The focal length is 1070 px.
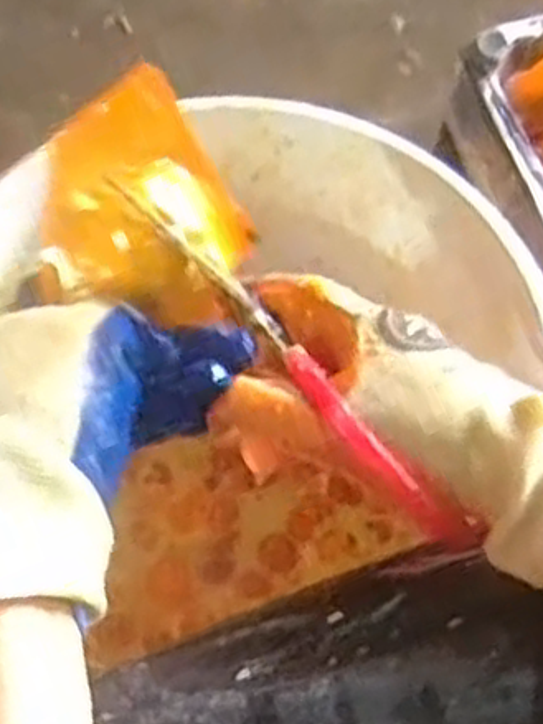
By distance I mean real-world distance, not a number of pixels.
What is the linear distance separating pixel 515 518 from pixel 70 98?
74.9cm

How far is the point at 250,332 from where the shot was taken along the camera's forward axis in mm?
393

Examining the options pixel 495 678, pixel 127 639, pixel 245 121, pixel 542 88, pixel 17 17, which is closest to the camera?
pixel 495 678

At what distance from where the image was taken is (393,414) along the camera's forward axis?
368mm

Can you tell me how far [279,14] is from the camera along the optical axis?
104.8cm

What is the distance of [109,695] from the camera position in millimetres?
344

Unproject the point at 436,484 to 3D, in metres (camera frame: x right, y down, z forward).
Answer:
(0.056, 0.042, 0.364)

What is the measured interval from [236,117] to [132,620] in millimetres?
304

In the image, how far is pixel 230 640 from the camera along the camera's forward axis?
1.185 feet

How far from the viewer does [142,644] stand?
2.108 ft

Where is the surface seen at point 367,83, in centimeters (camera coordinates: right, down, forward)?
(8.8, -25.7, 102.1)

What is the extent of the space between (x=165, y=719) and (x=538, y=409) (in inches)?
6.24

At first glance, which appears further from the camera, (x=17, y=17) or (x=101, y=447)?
(x=17, y=17)

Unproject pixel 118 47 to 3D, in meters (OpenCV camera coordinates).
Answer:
(-0.144, -0.292, 1.011)

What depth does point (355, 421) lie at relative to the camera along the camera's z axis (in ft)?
1.20

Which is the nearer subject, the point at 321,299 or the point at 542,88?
the point at 321,299

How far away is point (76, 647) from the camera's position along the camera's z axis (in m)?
0.32

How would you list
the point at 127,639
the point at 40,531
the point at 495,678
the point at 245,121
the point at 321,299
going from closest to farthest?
1. the point at 40,531
2. the point at 495,678
3. the point at 321,299
4. the point at 245,121
5. the point at 127,639

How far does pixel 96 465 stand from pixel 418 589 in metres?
0.12

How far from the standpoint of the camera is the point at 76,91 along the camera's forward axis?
0.99 meters

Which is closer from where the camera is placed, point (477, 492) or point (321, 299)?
point (477, 492)

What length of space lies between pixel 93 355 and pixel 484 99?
1.499 ft
